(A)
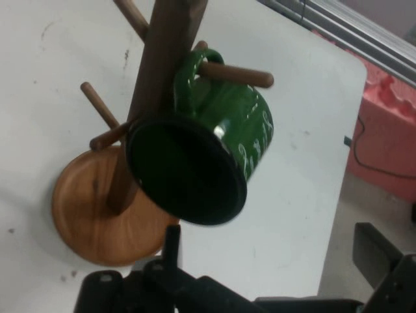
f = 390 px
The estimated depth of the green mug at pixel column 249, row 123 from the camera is 26 centimetres.
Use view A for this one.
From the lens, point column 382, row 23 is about 111 centimetres away.
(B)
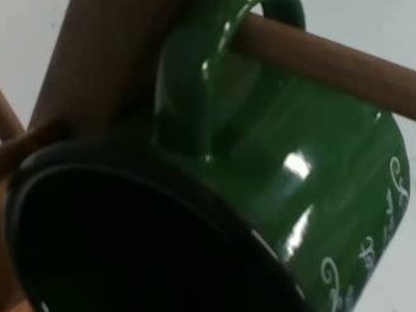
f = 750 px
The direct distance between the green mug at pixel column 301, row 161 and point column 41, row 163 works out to 6 centimetres.
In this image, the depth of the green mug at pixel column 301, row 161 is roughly 17 centimetres.
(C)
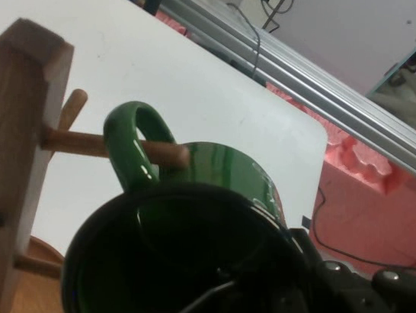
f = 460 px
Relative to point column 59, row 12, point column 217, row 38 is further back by 28 centimetres.
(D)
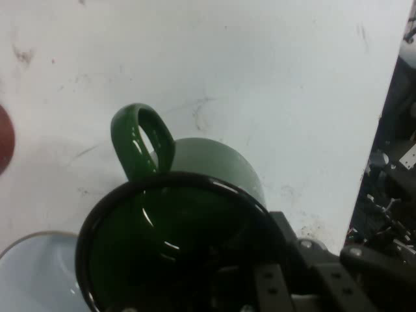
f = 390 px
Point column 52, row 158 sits 38 centimetres from the camera.
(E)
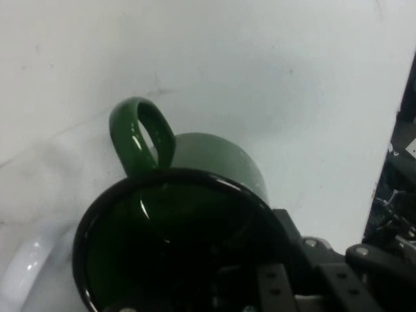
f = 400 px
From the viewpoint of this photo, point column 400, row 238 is 63 centimetres away.
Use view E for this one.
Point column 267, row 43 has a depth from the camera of 27 centimetres.
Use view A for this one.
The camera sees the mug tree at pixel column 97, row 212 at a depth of 46 centimetres.
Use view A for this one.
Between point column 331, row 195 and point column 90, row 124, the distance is 36 centimetres.
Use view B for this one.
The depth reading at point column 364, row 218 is 18 centimetres.
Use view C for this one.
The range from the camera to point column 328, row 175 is 116 centimetres.
